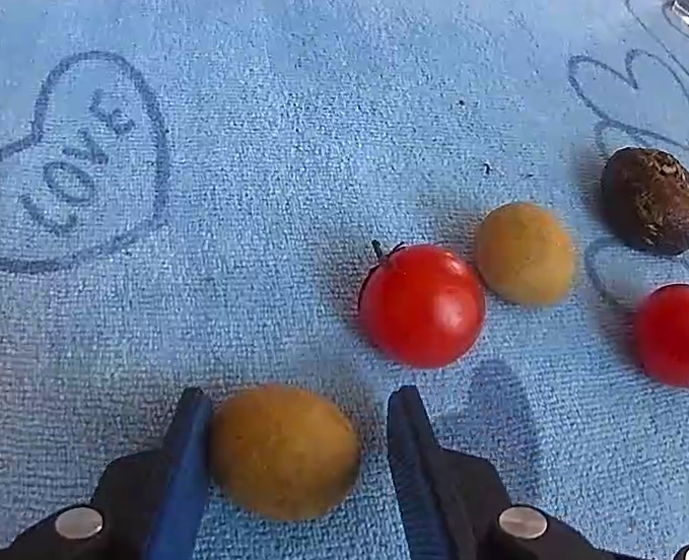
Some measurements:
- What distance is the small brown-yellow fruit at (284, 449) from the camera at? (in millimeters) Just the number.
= 105
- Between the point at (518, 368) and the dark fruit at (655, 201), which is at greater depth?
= dark fruit at (655, 201)
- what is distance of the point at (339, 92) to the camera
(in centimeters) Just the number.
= 19.1
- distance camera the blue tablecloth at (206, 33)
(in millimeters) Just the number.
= 194
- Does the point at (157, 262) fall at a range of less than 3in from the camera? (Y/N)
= N
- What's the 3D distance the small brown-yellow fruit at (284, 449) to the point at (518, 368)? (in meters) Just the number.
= 0.069
